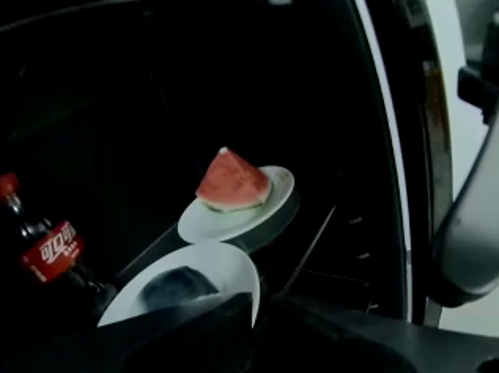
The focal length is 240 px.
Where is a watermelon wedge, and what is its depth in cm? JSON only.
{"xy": [232, 183], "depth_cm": 25.0}
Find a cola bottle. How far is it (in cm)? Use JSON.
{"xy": [43, 246], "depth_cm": 14.2}
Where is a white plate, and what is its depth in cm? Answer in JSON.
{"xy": [180, 290], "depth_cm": 16.1}
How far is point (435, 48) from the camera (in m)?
0.179
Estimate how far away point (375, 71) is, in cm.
21.5
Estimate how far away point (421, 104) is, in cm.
20.9
